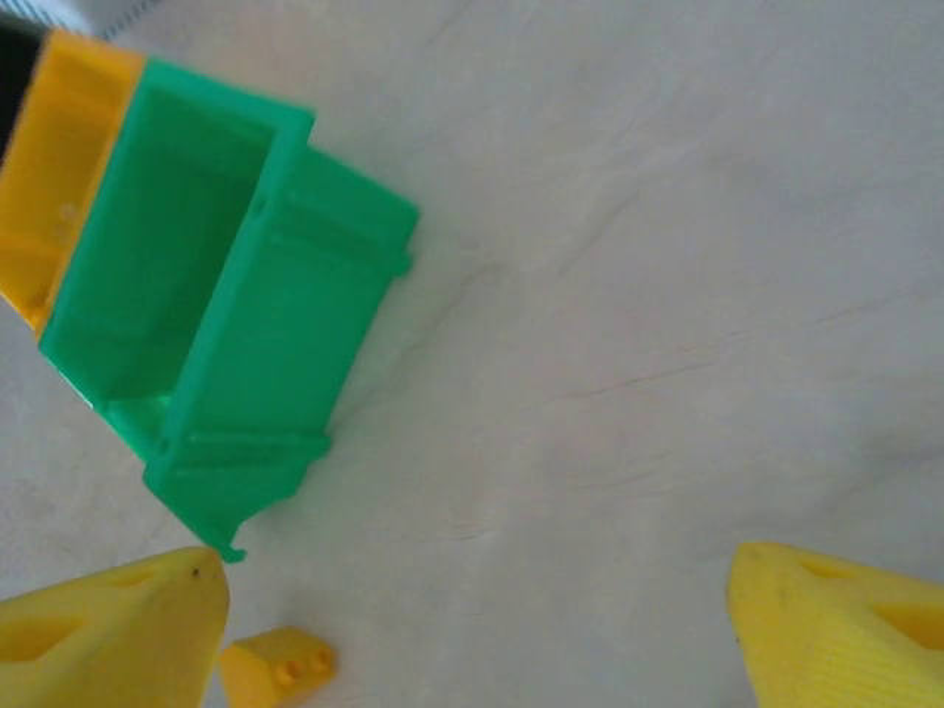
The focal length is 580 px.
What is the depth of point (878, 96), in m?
0.16
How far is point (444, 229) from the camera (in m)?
0.25
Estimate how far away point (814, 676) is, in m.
0.07
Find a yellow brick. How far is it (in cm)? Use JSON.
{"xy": [282, 665], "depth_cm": 22.8}
